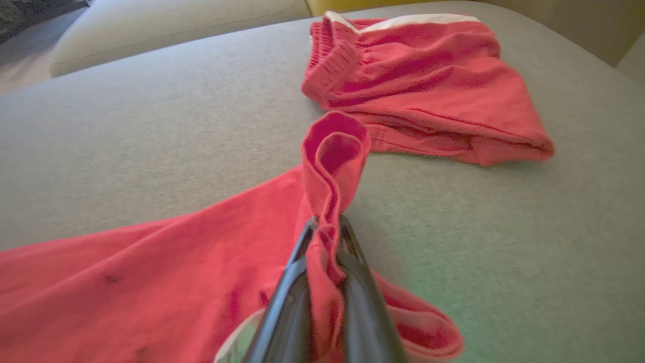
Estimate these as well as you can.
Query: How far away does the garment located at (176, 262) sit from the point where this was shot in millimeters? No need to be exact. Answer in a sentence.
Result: The garment located at (176, 262) sits 133mm from the camera.
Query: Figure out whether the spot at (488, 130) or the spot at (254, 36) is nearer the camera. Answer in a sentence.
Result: Of the two, the spot at (254, 36) and the spot at (488, 130), the one nearest the camera is the spot at (488, 130).
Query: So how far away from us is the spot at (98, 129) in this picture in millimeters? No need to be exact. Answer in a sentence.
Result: Along the camera's viewing axis, the spot at (98, 129) is 215mm out.
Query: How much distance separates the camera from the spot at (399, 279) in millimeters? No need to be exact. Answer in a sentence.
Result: The distance from the camera to the spot at (399, 279) is 135mm.
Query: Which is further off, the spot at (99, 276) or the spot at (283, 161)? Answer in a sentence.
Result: Of the spot at (99, 276) and the spot at (283, 161), the one farther from the camera is the spot at (283, 161).
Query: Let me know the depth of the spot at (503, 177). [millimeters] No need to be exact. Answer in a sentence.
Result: The spot at (503, 177) has a depth from the camera of 160mm.
